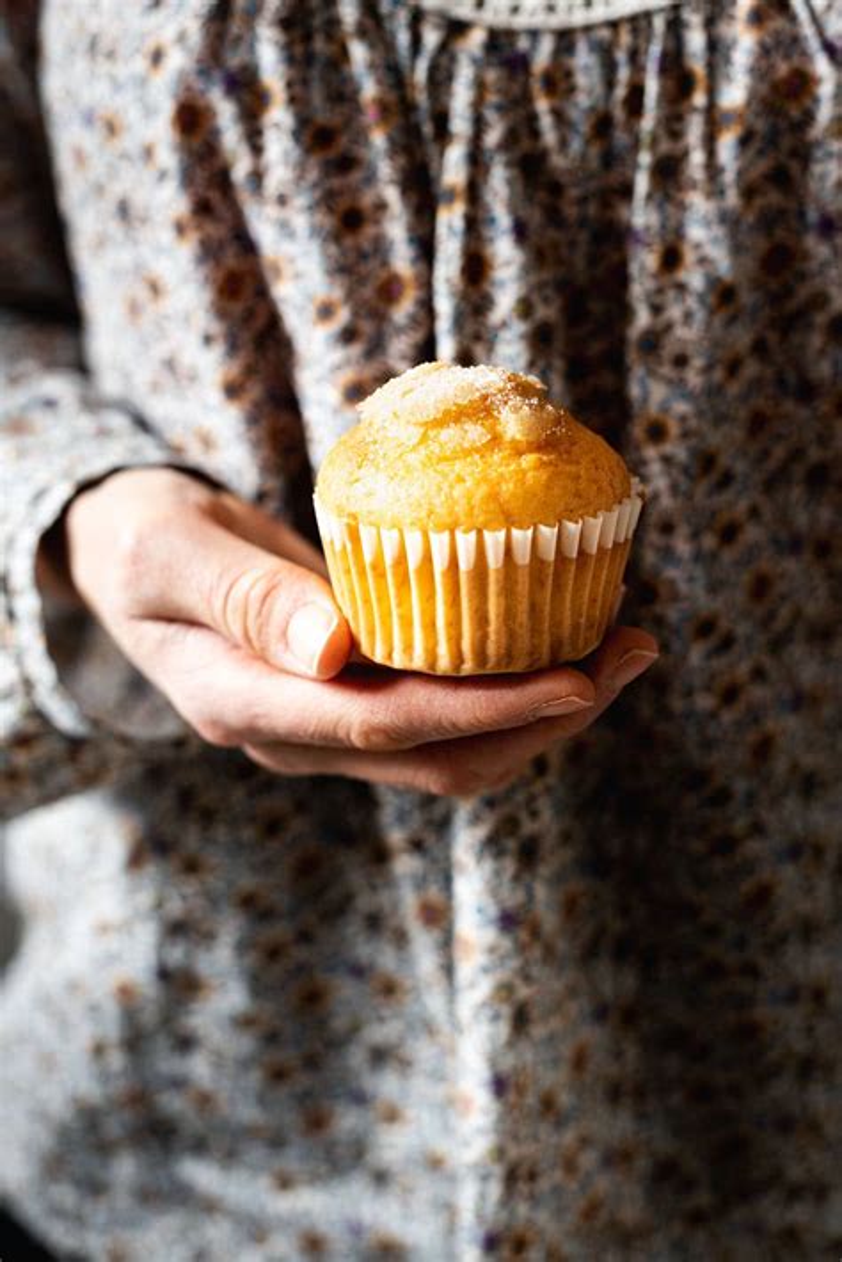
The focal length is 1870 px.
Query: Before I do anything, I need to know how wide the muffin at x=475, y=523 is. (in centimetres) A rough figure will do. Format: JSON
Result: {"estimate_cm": 7}
